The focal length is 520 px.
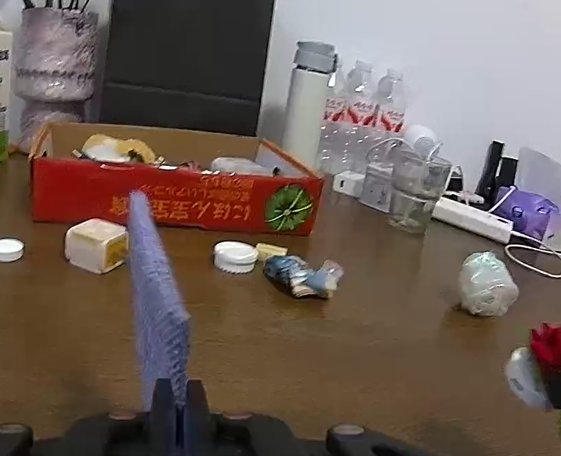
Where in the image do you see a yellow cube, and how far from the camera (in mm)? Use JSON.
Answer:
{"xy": [96, 246], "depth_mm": 414}

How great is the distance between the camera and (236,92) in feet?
2.587

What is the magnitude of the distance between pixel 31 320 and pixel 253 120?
1.802 ft

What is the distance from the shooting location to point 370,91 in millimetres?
929

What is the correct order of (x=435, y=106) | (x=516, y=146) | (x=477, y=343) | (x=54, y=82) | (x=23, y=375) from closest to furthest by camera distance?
(x=23, y=375)
(x=477, y=343)
(x=54, y=82)
(x=435, y=106)
(x=516, y=146)

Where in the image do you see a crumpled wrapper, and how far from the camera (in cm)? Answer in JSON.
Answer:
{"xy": [300, 277], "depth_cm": 44.9}

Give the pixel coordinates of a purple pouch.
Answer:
(159,296)

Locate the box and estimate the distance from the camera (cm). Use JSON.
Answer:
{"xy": [179, 206], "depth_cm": 54.2}

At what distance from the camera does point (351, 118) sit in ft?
3.023

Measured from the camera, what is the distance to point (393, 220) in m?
0.738

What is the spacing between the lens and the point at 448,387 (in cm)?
36.6

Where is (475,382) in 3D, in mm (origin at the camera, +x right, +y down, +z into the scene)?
(161, 119, 382)

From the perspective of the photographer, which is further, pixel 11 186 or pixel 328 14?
pixel 328 14

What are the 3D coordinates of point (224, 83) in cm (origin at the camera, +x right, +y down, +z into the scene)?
(-8.2, -22.5, 78.1)

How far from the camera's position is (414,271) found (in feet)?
1.898

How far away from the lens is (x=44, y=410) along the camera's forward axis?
255 millimetres

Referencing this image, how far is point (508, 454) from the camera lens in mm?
303

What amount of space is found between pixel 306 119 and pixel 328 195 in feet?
0.403

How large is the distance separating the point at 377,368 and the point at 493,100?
863mm

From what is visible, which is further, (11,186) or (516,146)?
(516,146)

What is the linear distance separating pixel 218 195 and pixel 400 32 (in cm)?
59.9

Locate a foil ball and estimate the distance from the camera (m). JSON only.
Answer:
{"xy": [488, 284], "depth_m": 0.478}
